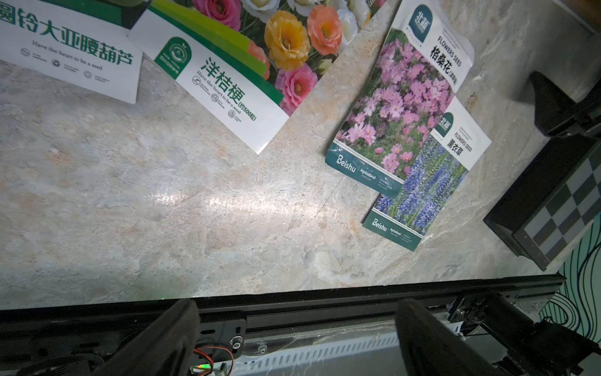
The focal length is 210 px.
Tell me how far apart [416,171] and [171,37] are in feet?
0.907

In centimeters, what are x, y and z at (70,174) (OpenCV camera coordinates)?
(-17.5, -1.2, 16.3)

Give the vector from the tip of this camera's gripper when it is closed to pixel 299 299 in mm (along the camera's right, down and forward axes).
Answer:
(4, 87, 189)

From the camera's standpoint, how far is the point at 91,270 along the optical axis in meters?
0.194

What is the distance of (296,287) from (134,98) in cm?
25.0

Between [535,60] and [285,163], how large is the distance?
330 millimetres

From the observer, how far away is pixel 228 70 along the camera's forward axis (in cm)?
16.6

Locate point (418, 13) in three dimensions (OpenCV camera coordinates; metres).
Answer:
(0.110, -0.150, 0.190)

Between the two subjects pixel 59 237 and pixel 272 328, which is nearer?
pixel 59 237

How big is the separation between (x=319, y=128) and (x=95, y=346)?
0.302 metres

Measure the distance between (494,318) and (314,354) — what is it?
1.201 ft

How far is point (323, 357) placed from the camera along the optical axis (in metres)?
0.346

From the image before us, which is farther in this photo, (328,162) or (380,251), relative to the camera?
(380,251)

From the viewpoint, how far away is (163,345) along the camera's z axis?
72 mm

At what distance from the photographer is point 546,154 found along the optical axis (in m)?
0.318

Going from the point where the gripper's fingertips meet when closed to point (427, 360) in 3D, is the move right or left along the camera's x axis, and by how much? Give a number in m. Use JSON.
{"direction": "right", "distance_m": 0.047}

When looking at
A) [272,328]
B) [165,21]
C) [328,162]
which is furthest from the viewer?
[272,328]

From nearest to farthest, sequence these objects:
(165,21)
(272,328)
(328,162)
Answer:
(165,21), (328,162), (272,328)

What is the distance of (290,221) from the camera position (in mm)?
237

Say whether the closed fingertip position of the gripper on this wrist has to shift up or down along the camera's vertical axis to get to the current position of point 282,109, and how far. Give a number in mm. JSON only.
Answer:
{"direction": "up", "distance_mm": 119}

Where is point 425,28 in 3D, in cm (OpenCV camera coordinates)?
(12.0, -14.3, 19.7)

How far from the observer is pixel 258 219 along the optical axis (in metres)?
0.224

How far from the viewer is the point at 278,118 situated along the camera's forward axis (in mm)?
191

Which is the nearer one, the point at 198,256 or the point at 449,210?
the point at 198,256

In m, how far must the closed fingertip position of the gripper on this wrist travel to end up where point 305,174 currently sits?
0.143

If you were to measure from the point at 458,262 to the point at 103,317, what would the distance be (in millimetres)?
503

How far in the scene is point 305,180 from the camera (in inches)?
8.82
